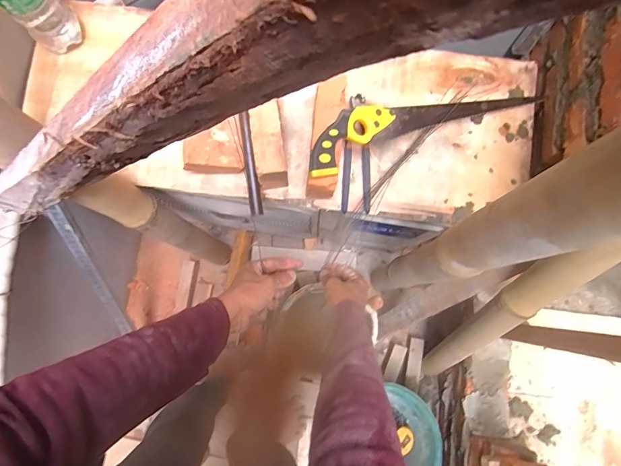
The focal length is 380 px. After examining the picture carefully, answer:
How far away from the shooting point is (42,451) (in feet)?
0.909

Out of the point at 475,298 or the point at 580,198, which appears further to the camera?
the point at 475,298

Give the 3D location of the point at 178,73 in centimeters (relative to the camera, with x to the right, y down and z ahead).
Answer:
(-3.5, -4.3, 10.3)

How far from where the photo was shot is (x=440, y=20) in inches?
2.76

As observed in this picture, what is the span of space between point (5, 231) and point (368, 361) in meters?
0.675

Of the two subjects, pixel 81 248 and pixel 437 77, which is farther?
pixel 81 248

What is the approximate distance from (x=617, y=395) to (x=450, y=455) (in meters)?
0.443

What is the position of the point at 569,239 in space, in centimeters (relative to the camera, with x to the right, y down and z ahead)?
(19.2, 0.5, 28.4)

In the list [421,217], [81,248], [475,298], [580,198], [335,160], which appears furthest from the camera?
[475,298]

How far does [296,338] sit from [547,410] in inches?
26.93

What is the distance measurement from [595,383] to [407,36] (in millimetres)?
1209

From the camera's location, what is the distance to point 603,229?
0.824ft

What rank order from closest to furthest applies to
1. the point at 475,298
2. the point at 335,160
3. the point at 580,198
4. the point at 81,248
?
1. the point at 580,198
2. the point at 335,160
3. the point at 81,248
4. the point at 475,298

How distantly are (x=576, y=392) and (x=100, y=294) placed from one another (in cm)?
120.2

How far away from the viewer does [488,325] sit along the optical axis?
0.717 meters

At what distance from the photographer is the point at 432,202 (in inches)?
27.65

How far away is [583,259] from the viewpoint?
467 millimetres

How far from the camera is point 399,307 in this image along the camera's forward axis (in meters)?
0.984

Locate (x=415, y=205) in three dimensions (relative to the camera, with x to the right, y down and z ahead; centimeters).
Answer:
(19.3, -5.0, 70.2)

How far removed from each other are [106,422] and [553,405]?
104.9 centimetres

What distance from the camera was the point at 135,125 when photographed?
0.488ft

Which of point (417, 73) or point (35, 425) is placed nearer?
point (35, 425)

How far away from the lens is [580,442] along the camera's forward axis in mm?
938
